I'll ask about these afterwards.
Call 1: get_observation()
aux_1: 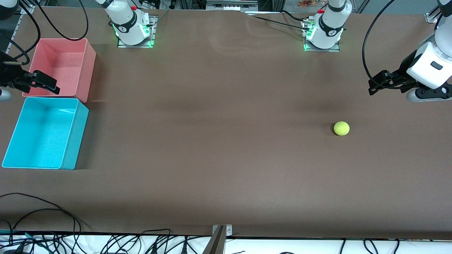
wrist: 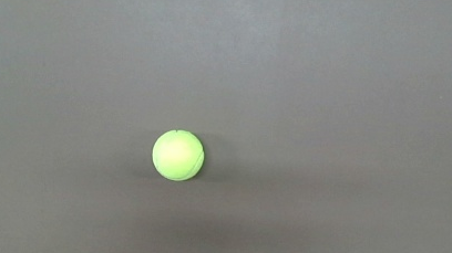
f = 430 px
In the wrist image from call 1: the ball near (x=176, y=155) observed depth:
533 mm
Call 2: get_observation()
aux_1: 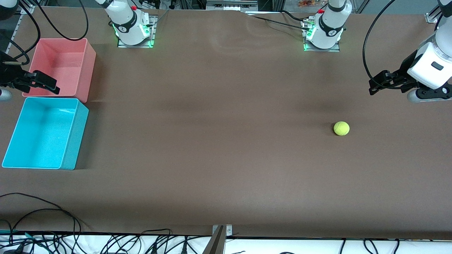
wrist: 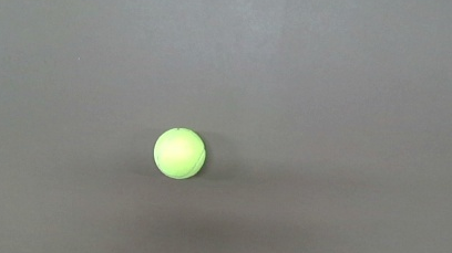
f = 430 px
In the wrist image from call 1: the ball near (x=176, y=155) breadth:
65 mm
